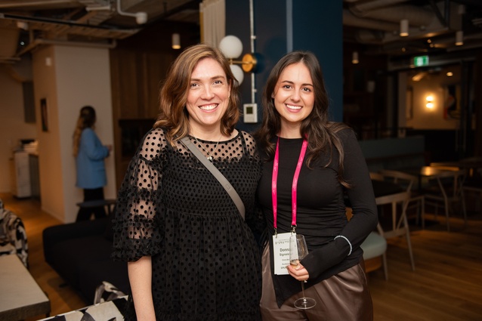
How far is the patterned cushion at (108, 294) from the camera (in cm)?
257.6
